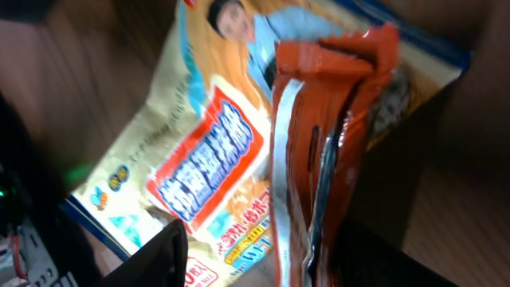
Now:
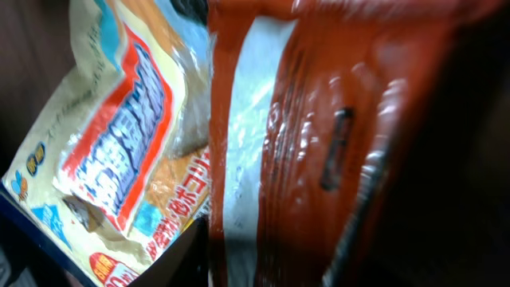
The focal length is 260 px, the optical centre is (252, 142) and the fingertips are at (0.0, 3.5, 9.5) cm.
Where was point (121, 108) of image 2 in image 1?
[200, 142]
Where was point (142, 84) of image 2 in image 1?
[221, 127]
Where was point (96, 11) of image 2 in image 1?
[185, 73]
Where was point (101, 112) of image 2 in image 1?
[184, 144]
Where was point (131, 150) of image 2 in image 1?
[207, 172]
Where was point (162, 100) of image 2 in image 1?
[249, 141]
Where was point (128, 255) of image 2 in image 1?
[200, 252]
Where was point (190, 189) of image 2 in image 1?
[263, 202]
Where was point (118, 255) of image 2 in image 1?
[191, 252]
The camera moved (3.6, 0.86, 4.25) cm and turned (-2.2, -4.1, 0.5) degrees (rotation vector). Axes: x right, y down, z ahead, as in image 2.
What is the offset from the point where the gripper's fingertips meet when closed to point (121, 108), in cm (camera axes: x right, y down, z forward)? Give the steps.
Same point in image 1: (200, 142)
Lens distortion: small
With the camera's turn undone = (200, 142) rotated by (2.2, 4.1, -0.5) degrees = (219, 132)
Parallax in x = 219 - 121 = 98 px
Pixels from centre = 219 - 252 = -33 px
Depth = (focal length * move right - pixels from centre * move ahead) / parallax = (260 * 3.6 - (-33) * 4.25) / 98 = (936 - (-140.25)) / 98 = 1076.25 / 98 = 11.0 cm
Right of the camera = (x - centre x) * depth / focal length = (121 - 252) * 11.0 / 260 = -5.5 cm
Down from the camera = (y - centre y) * depth / focal length = (108 - 142) * 11.0 / 260 = -1.4 cm
Offset = (right, down, depth) - fingertips = (-5.5, -1.4, 11.0) - (0.0, 3.5, 9.5) = (-5.5, -4.9, 1.5) cm
If I closed now, would that point be between the fingertips? no
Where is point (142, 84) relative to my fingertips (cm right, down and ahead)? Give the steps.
Same point in image 1: (221, 127)
Lens distortion: small
With the camera's turn undone = (221, 127) rotated by (2.2, 4.1, -0.5) degrees = (240, 117)
Parallax in x = 240 - 142 = 98 px
Pixels from centre = 240 - 252 = -12 px
Depth = (focal length * move right - pixels from centre * move ahead) / parallax = (260 * 3.6 - (-12) * 4.25) / 98 = (936 - (-51)) / 98 = 987 / 98 = 10.1 cm
Right of the camera = (x - centre x) * depth / focal length = (142 - 252) * 10.1 / 260 = -4.3 cm
Down from the camera = (y - centre y) * depth / focal length = (84 - 142) * 10.1 / 260 = -2.3 cm
Offset = (right, down, depth) - fingertips = (-4.3, -2.3, 10.1) - (0.0, 3.5, 9.5) = (-4.3, -5.8, 0.6) cm
If I closed now, would that point be between the fingertips? no
